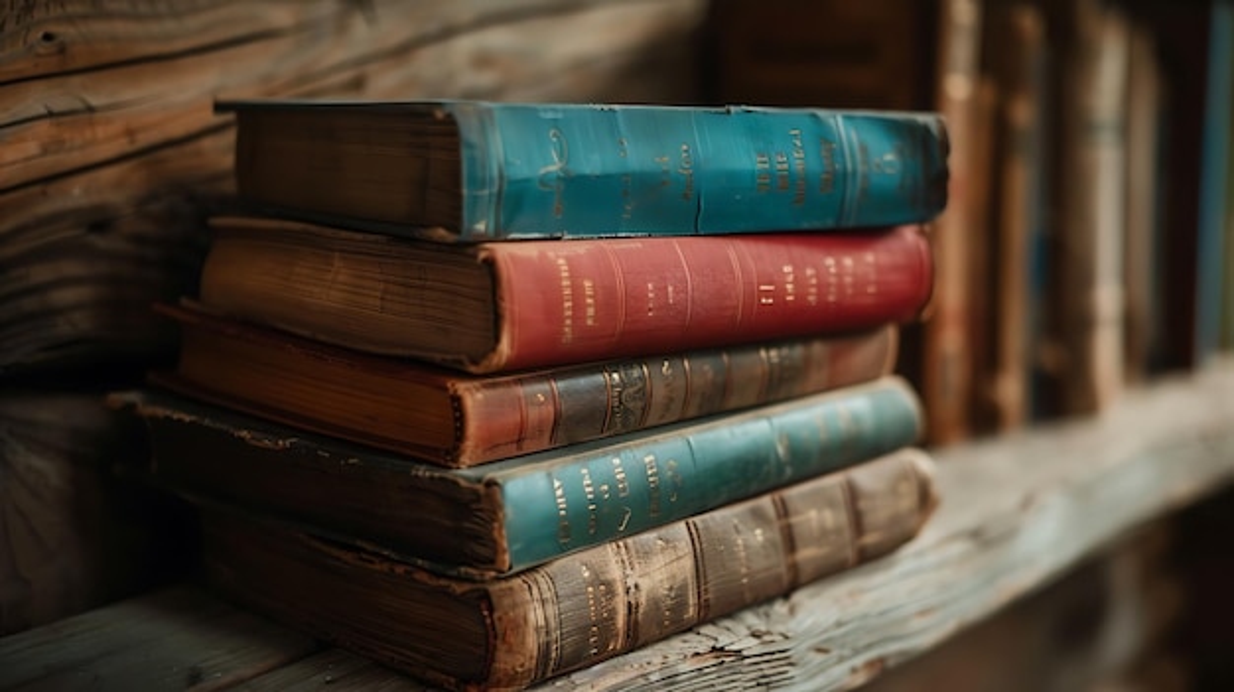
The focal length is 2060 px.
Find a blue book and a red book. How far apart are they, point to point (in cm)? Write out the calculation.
Blue book: pixel (590, 166), depth ≈ 55.4 cm
Red book: pixel (560, 290), depth ≈ 54.8 cm
Gap across the image ≈ 3.4 cm
Depth gap = 55.4 - 54.8 = 0.6 cm
Straight-line distance = √(gap across the image² + depth gap²) = √(3.4² + 0.6²) = 3.5 cm
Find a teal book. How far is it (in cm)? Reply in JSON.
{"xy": [515, 489], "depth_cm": 54.2}
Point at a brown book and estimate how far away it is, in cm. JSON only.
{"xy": [495, 401], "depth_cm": 54.6}
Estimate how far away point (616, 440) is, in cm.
58.2
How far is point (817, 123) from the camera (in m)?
0.623
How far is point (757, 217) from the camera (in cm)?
60.8
